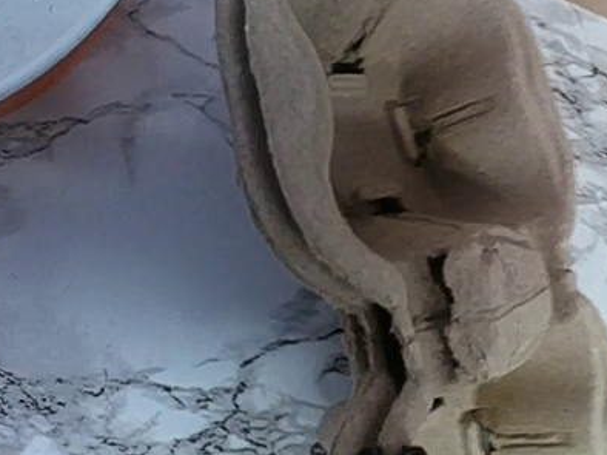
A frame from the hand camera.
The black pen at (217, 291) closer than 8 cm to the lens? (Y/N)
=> There isn't a black pen in this view.
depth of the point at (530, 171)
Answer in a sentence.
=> From the lens, the point at (530, 171) is about 14.6 cm away.
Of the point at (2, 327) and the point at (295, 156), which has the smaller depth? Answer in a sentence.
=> Measured from the camera, the closer of the point at (2, 327) and the point at (295, 156) is the point at (295, 156).
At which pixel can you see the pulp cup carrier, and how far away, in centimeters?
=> (409, 204), 16.7 cm
